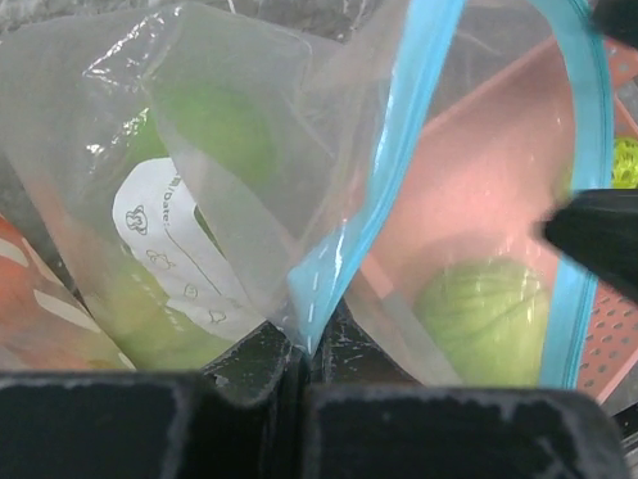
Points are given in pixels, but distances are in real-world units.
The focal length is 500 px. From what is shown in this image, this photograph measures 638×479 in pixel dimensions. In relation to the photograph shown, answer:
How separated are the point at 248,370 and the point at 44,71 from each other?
324 mm

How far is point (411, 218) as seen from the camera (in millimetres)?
376

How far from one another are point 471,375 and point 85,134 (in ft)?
0.926

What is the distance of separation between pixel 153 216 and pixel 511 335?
0.220m

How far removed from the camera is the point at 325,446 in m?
0.032

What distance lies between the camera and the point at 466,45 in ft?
1.388

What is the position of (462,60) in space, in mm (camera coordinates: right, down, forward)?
(122, -152, 418)

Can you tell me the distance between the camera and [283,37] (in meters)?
0.380

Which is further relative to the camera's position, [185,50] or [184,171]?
[185,50]

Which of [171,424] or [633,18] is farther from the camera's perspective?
[633,18]

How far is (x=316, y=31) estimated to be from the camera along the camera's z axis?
390 millimetres

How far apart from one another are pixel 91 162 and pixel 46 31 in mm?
98

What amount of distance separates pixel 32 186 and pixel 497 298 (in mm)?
299

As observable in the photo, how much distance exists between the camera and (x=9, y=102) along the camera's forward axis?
320 millimetres

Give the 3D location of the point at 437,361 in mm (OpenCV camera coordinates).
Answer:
(71, 73, 299)

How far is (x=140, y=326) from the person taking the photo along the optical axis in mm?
280

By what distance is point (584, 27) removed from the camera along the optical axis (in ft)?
0.499

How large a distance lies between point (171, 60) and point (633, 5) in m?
0.290

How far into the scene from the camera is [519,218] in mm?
404

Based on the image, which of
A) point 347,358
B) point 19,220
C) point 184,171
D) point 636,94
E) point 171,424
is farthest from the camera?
point 636,94

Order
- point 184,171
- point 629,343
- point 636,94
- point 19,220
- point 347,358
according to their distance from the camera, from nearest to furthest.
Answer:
1. point 347,358
2. point 184,171
3. point 19,220
4. point 629,343
5. point 636,94

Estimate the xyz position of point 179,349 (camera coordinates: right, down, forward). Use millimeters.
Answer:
(-75, 59, 274)

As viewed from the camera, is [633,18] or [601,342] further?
[601,342]
